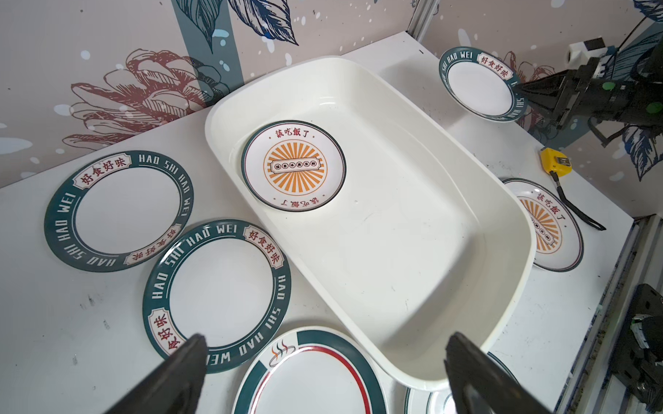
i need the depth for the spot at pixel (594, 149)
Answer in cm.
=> Approx. 59.4 cm.
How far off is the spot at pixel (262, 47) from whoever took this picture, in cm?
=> Approx. 48.2 cm.
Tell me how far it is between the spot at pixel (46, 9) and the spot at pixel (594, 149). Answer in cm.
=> Approx. 100.2 cm.
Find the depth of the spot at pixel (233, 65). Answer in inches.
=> Approx. 18.4 in.
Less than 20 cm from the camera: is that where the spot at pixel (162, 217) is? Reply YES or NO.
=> NO.
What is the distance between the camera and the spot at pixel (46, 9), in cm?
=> Approx. 27.0 cm.
